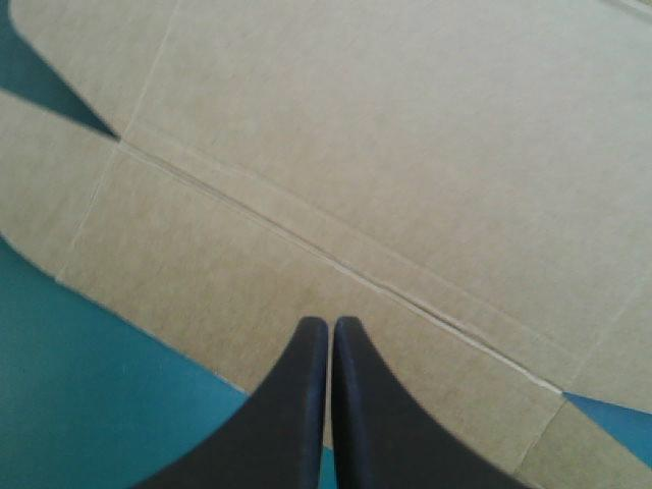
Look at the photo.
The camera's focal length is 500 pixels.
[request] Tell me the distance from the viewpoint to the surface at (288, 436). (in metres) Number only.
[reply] 0.071
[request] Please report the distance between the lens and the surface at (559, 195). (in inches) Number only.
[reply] 8.9
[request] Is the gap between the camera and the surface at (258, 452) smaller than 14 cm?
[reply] yes
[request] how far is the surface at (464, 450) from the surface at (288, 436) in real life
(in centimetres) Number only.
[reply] 2.4
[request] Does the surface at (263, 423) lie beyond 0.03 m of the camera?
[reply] yes
